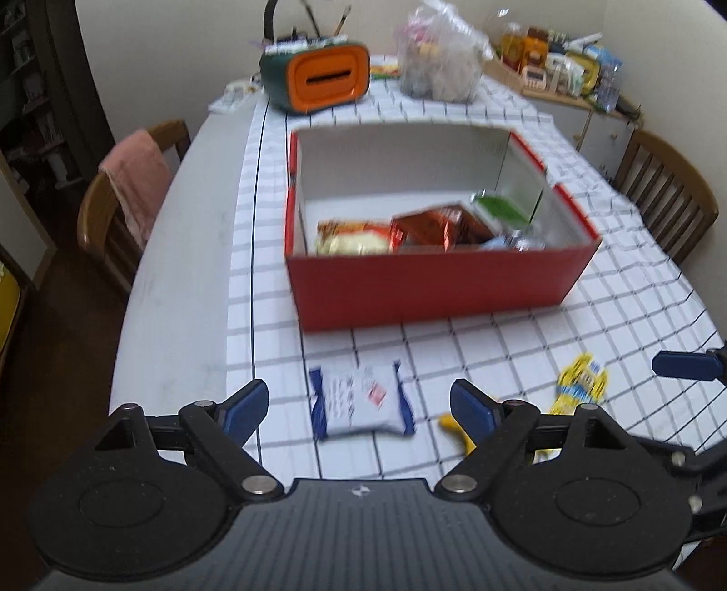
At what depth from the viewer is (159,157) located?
60.3 cm

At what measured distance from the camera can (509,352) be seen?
306 millimetres

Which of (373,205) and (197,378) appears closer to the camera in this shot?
(197,378)

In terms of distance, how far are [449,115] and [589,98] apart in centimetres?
65.6

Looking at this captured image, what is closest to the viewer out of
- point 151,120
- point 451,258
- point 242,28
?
point 451,258

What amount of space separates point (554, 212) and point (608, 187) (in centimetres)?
33.2

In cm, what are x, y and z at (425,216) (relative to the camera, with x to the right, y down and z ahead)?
(7.0, -9.1, 34.8)

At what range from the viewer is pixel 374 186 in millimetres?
428

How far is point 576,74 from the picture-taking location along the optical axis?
0.691m

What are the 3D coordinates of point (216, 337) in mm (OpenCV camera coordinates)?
(-142, 35, 316)

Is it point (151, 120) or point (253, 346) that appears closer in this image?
point (253, 346)

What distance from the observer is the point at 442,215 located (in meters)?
0.338

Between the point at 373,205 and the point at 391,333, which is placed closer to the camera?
the point at 391,333

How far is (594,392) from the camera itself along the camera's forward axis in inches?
10.42

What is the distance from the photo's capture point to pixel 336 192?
428 mm

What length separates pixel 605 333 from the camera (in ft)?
1.032

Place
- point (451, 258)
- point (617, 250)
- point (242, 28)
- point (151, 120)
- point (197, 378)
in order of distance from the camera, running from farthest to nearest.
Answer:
point (151, 120) → point (242, 28) → point (617, 250) → point (197, 378) → point (451, 258)

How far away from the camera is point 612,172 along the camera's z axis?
935 millimetres

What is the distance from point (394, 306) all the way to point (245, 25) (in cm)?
98.1

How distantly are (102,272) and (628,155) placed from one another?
1.536 metres

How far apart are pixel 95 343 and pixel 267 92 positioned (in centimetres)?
129.0

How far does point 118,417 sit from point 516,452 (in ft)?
0.349

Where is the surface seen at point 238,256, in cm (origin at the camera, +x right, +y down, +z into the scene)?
(-14.1, -5.3, 37.7)
